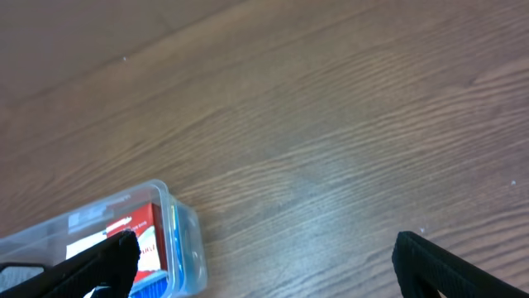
Operator: Estimate the distance from the fingertips to the container at (34,247). (Unit: cm) Number only.
Robot: 43.3
